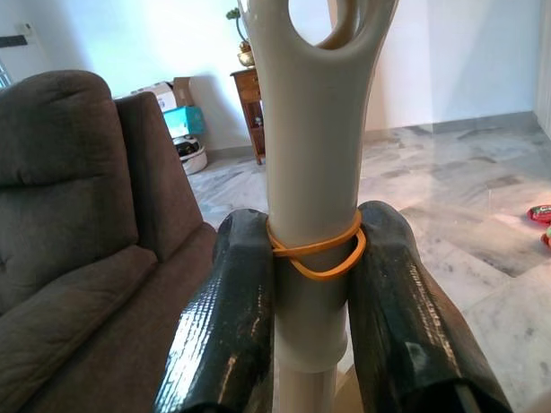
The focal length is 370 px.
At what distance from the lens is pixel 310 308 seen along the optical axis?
8.4 cm

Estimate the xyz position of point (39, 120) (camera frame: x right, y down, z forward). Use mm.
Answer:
(-499, -182, 780)

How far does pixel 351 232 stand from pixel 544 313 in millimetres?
1254

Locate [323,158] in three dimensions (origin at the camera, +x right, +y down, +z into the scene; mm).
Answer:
(9, -9, 69)

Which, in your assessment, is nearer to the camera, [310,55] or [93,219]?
[310,55]

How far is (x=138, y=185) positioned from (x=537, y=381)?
104.5 centimetres

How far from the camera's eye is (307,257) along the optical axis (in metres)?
0.076

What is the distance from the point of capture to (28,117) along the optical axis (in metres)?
0.784

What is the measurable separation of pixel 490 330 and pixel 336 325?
3.789 ft

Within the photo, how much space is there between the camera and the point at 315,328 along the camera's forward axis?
89mm

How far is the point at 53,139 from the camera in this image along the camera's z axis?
0.781 m

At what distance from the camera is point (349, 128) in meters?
0.068

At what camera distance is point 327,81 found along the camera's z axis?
62 millimetres

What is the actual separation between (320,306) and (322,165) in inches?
1.34

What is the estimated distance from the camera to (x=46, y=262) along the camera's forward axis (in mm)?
815

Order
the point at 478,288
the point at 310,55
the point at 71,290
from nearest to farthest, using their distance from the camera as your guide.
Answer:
the point at 310,55 < the point at 71,290 < the point at 478,288

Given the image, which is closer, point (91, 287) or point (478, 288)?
point (91, 287)
